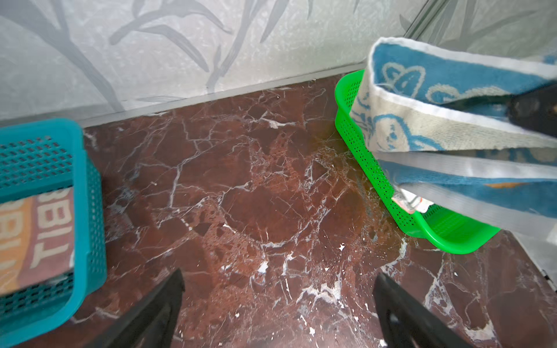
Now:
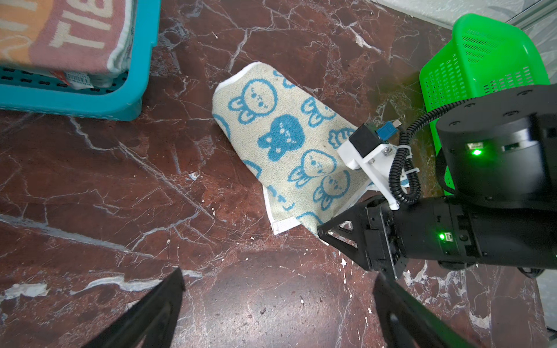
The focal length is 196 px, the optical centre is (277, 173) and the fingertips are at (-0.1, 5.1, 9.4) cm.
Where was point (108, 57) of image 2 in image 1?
[70, 257]
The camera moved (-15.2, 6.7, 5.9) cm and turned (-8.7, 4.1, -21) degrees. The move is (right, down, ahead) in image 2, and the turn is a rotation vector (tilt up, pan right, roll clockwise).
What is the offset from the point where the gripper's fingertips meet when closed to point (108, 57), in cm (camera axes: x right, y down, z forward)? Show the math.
In image 1: (70, 257)
Lens distortion: small, but non-square pixels can throw off triangulation
Estimated depth ≈ 20.4 cm
Right of the camera ≈ -17.6 cm
Down from the camera ≈ -11.3 cm
From the fingertips = (right, down, depth) − fingertips = (-17.6, -11.3, 20.4) − (-0.1, 5.1, 9.4) = (-17.5, -16.4, 11.0) cm
Would the fingertips close on that exact spot? no
